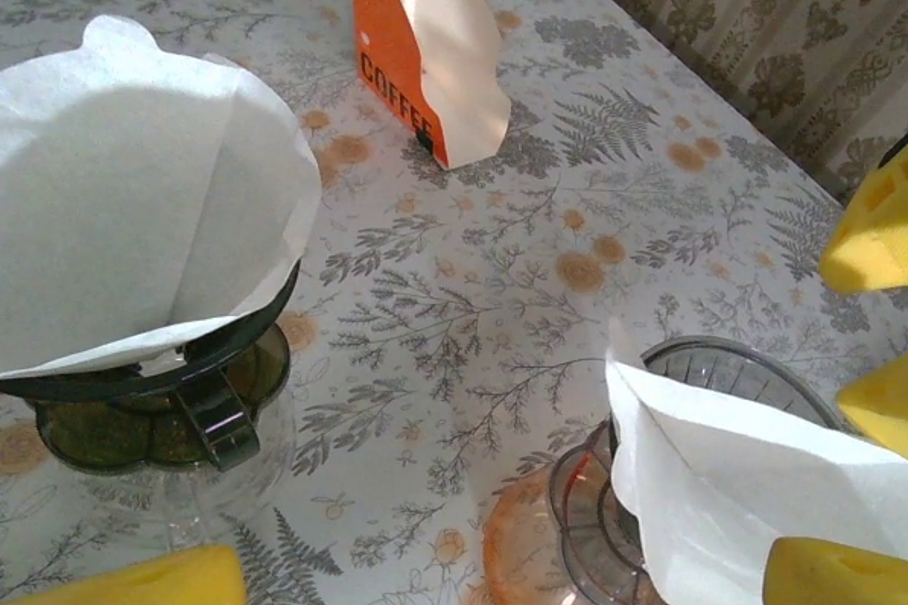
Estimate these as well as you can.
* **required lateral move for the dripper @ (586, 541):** Right.
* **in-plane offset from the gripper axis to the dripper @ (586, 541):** Right: 3.8 cm / down: 11.2 cm.
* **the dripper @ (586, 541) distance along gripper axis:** 12.3 cm.
